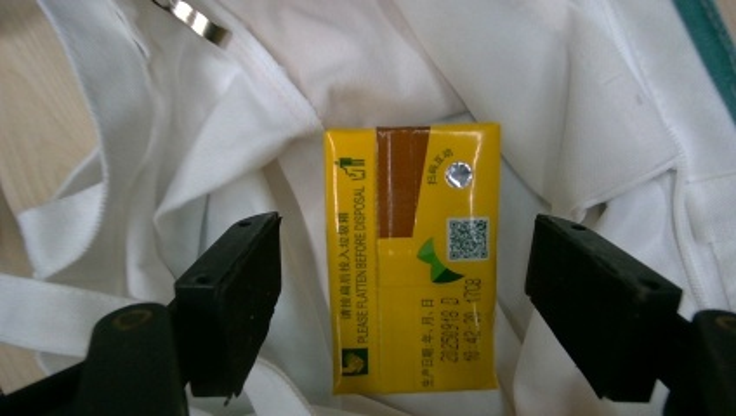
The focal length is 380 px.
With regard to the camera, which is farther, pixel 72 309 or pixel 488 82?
pixel 488 82

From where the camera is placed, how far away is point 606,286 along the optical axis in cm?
7.1

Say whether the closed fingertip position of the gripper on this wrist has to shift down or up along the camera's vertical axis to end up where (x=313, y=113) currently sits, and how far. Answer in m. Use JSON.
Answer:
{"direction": "up", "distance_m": 0.044}

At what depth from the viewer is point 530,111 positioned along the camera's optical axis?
6.54 inches

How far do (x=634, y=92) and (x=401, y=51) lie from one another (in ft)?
0.316

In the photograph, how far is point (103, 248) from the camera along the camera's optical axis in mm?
141

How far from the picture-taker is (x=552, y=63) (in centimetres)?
15.9

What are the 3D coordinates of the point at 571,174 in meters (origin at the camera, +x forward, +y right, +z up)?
(0.149, 0.081, 0.013)

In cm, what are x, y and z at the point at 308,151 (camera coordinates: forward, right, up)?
(19.0, -3.0, 2.8)

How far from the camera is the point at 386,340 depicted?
88 millimetres

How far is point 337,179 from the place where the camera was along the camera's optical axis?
0.280ft

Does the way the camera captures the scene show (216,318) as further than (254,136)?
No

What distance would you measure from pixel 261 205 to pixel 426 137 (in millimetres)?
106

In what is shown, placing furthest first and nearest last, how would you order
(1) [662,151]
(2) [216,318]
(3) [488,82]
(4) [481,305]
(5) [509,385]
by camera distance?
(5) [509,385] → (3) [488,82] → (1) [662,151] → (4) [481,305] → (2) [216,318]

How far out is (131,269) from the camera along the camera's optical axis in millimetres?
152

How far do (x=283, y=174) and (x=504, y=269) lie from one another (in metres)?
0.127

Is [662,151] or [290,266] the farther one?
[290,266]

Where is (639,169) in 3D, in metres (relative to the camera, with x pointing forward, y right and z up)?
(0.139, 0.101, 0.014)

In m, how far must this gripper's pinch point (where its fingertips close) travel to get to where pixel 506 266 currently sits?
0.114

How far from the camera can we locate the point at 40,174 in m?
0.181

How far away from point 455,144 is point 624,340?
49 millimetres

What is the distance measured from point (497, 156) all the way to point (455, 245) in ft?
0.073

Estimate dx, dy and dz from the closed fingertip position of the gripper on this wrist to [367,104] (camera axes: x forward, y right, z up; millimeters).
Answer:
(55, -9, 52)

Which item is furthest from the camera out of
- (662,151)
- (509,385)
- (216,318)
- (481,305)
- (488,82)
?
(509,385)

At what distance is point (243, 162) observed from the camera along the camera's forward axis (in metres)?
0.151

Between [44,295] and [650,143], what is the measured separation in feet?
0.757

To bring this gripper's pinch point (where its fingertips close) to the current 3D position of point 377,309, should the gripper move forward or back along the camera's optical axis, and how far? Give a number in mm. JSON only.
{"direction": "back", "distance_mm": 25}
